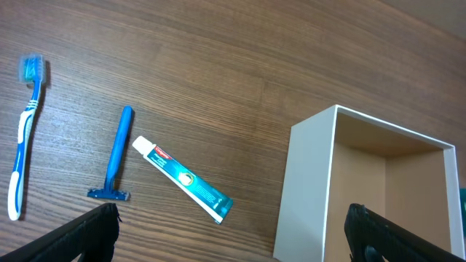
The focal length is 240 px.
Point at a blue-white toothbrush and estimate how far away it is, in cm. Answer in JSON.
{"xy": [31, 70], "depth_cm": 26.9}
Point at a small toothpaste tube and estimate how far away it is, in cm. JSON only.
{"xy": [215, 203], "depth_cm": 29.6}
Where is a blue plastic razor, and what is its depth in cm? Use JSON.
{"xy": [107, 193], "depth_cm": 26.4}
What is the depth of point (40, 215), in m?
0.251
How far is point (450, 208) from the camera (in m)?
0.289
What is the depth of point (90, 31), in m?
0.315
